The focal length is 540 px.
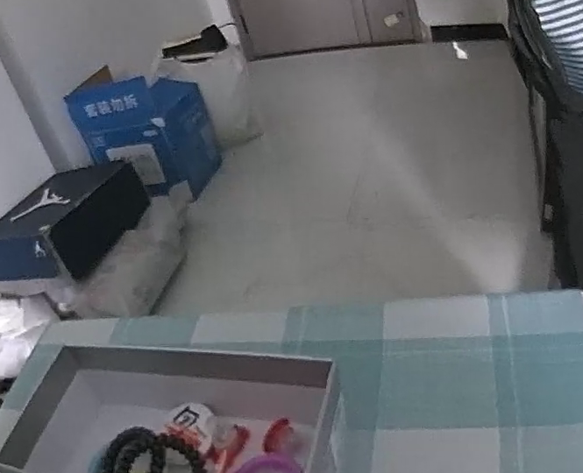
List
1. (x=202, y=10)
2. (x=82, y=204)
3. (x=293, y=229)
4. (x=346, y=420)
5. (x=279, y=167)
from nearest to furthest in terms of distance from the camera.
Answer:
1. (x=346, y=420)
2. (x=82, y=204)
3. (x=293, y=229)
4. (x=279, y=167)
5. (x=202, y=10)

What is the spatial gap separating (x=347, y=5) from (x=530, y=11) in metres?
2.16

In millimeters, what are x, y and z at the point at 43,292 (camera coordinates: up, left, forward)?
(-108, 520, 1048)

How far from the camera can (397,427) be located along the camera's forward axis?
29.6 cm

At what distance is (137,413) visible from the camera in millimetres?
337

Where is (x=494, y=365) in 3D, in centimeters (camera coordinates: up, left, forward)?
(-7.6, -12.9, 31.7)

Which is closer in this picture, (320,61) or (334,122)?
(334,122)

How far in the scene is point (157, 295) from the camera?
1.10 meters

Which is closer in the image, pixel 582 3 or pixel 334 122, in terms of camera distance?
pixel 582 3

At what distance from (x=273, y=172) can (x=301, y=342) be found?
117.5 centimetres

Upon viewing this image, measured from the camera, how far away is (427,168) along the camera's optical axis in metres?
1.37

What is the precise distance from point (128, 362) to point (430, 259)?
859 mm

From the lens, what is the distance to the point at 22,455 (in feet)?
0.89

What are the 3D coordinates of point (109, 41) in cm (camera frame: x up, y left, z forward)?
(64.9, 55.6, 159.8)

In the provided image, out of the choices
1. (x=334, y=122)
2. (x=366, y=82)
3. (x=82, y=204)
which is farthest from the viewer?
(x=366, y=82)

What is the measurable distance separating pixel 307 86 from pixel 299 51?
53.5 cm

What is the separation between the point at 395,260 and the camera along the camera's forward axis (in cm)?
110.1

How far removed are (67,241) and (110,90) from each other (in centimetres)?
50.4

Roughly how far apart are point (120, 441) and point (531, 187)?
1175 mm

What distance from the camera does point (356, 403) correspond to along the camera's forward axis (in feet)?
1.04

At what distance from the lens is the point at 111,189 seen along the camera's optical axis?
1.13m

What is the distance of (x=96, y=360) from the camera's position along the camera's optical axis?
319mm

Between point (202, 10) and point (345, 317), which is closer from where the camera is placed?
point (345, 317)
